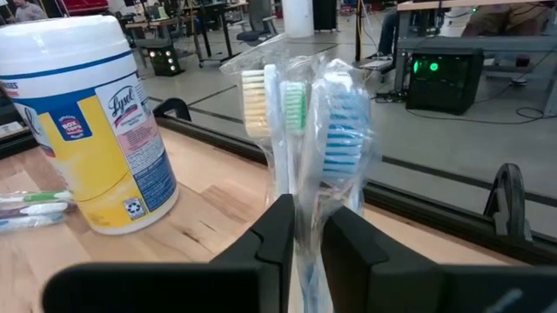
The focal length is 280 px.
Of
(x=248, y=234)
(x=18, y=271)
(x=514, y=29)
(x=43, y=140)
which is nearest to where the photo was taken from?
(x=248, y=234)

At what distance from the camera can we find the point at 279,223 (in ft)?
0.26

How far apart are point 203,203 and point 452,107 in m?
2.72

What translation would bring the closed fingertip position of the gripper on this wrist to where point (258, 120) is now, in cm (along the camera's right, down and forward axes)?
(-1.8, -3.3, 0.2)

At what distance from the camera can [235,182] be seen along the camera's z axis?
0.38m

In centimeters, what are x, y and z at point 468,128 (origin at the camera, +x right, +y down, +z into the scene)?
(150.4, -23.5, 222.1)

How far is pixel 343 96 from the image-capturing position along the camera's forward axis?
0.09 metres

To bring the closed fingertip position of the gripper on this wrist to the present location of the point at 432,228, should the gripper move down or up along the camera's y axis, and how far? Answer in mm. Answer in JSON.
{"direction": "down", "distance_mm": 50}

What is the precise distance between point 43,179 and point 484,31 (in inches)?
126.72

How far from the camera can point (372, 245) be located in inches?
2.59

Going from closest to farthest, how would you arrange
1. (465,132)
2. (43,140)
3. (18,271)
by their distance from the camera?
(43,140) < (18,271) < (465,132)

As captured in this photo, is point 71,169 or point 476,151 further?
point 476,151

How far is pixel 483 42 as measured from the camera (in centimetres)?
230.7

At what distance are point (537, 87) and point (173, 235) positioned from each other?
12.153 ft

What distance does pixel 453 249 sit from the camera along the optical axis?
250 millimetres

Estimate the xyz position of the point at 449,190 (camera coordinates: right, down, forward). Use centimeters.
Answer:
(98.5, 19.0, 161.8)

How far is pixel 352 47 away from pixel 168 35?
3.37 m

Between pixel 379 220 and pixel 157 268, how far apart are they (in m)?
0.28

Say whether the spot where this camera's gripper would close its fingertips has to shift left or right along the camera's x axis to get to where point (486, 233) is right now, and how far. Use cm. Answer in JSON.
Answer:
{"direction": "right", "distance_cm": 17.0}

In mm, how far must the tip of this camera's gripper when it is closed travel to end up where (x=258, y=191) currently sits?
252

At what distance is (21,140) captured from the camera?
56.1 centimetres

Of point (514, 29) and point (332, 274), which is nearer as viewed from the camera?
point (332, 274)

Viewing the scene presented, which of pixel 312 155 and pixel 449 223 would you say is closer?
pixel 312 155

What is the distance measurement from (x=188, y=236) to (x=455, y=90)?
2727mm

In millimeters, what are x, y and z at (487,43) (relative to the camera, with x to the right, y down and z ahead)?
(1714, -941, 2296)

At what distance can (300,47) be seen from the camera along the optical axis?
5281mm

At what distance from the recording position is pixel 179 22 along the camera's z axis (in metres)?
5.11
